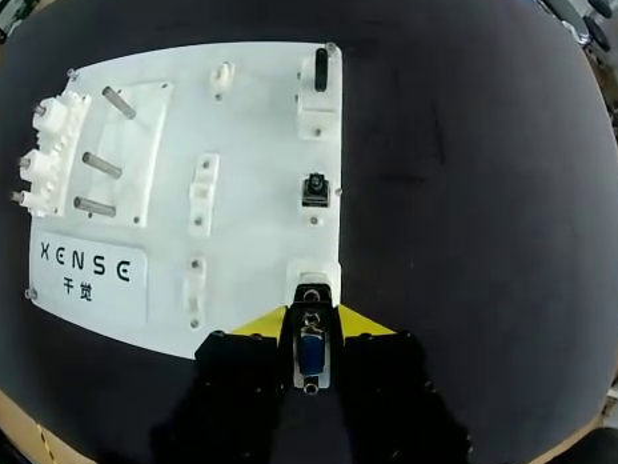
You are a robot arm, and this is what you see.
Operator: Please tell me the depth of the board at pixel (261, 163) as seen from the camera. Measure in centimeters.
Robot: 18.9 centimeters
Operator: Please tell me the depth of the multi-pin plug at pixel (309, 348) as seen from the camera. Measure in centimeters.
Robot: 9.3 centimeters
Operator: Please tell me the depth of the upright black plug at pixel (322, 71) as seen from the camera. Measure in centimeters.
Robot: 15.2 centimeters
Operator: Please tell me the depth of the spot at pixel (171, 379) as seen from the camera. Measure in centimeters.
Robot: 18.1 centimeters
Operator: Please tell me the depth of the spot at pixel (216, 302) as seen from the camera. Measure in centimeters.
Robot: 18.2 centimeters
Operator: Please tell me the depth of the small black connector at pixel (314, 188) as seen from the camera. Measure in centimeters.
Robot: 16.7 centimeters
